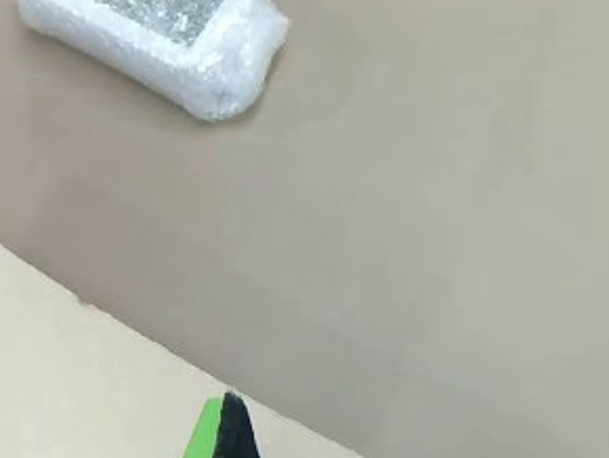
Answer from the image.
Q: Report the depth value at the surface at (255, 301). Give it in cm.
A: 43.6 centimeters
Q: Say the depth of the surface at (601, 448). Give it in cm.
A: 41.5 centimeters
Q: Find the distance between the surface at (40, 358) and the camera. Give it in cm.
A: 32.3 centimeters
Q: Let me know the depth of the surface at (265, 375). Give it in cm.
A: 42.6 centimeters
